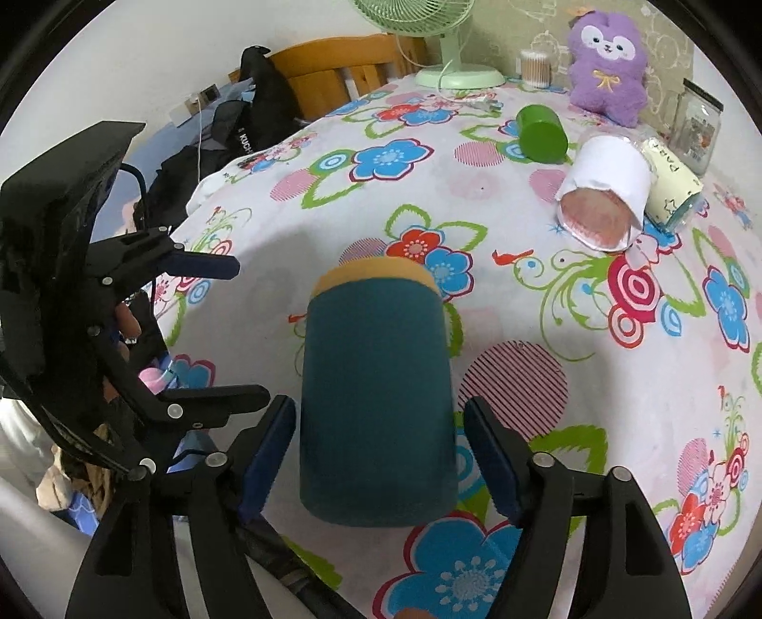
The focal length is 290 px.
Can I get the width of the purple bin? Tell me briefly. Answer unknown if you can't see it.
unknown
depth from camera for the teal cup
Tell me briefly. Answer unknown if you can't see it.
The teal cup sits about 9.7 cm away.
